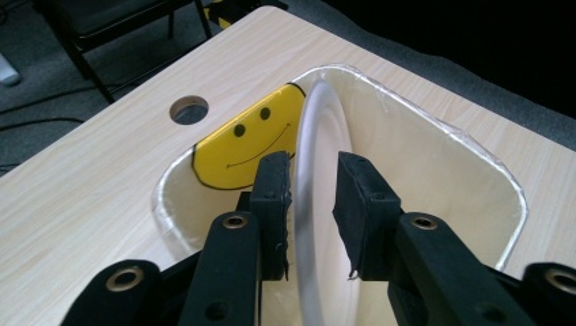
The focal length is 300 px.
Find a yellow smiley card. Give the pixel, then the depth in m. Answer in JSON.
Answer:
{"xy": [241, 139], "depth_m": 0.189}

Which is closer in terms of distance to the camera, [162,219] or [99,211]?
[162,219]

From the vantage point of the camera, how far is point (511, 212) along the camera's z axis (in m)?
0.161

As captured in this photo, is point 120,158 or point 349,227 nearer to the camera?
point 349,227

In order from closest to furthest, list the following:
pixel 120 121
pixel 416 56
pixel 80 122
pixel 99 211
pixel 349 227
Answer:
pixel 349 227 → pixel 99 211 → pixel 120 121 → pixel 80 122 → pixel 416 56

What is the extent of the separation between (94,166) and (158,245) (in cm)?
13.0

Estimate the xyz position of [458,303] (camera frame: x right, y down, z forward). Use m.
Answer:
(0.029, 0.024, 0.050)

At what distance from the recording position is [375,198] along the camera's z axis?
78 millimetres

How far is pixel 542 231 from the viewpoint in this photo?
300 millimetres

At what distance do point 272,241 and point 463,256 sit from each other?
45mm

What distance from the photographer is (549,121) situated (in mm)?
1123

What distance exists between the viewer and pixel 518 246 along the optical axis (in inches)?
11.48

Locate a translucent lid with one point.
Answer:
[319,170]

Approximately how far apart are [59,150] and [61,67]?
4.461 ft

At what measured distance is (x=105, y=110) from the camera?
14.93 inches

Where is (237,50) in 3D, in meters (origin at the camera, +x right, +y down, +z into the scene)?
(-0.075, -0.169, 0.446)

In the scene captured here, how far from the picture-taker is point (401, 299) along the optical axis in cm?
7.2

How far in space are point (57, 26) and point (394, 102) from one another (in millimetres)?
1065

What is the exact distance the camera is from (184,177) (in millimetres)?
173
